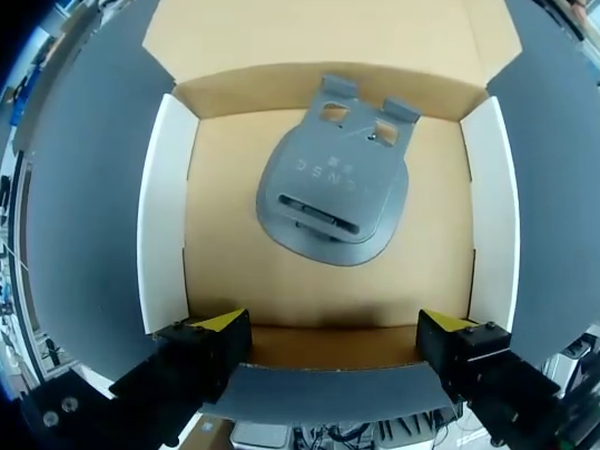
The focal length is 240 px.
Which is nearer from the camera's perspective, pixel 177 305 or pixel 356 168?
pixel 356 168

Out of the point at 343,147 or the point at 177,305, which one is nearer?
the point at 343,147

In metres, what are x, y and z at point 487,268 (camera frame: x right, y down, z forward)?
(0.126, 0.030, 0.120)

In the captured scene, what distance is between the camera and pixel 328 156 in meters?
0.138

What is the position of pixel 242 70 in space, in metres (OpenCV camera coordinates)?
(-0.044, -0.105, 0.133)

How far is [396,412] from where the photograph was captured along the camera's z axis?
0.390 ft

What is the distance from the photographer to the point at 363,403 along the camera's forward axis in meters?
0.123

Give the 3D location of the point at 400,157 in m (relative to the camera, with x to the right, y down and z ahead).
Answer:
(0.061, -0.043, 0.132)

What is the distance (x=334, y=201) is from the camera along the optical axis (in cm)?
13.5

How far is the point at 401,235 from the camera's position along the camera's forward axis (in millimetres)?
151

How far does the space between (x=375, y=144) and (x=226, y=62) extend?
11.7 cm

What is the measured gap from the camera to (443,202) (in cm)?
14.9

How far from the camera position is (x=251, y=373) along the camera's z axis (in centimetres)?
13.4

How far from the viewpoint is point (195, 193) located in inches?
6.92

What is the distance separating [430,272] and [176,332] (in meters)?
0.159

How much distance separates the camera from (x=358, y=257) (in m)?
0.147

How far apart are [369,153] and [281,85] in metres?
0.081

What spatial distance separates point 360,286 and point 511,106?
209mm

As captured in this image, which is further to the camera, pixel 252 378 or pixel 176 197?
pixel 176 197

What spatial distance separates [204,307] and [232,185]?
9.8 centimetres

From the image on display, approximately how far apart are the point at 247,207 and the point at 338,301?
92 millimetres
